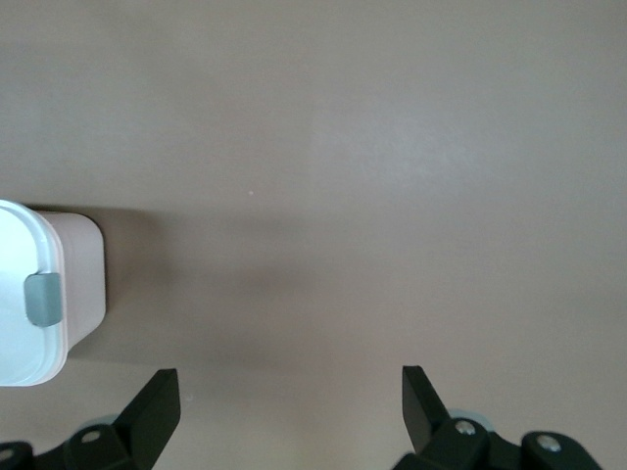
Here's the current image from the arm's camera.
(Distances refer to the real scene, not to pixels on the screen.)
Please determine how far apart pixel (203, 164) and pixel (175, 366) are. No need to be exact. 340 mm
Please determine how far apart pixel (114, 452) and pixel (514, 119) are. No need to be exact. 601 mm
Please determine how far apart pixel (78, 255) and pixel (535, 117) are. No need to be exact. 671 mm
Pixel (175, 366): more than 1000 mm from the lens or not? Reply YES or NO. NO
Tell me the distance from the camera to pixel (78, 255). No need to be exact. 519 mm
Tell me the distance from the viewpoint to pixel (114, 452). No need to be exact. 97 mm
